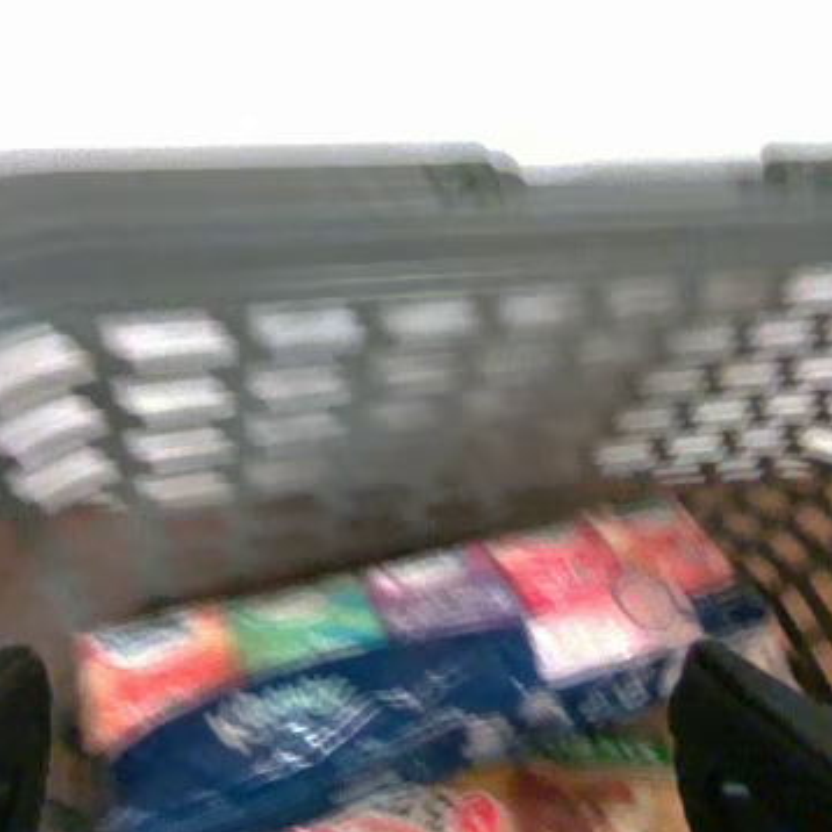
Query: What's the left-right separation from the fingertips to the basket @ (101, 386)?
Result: 75 mm to the left
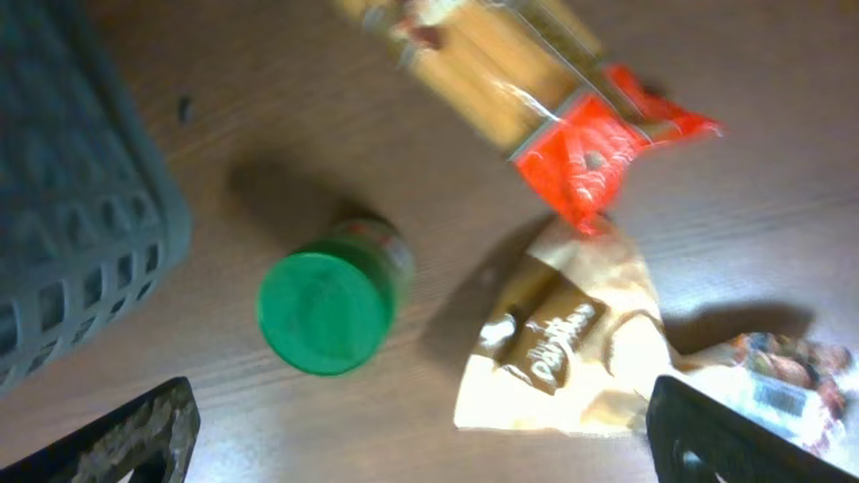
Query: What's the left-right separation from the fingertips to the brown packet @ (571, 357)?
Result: 83 mm to the right
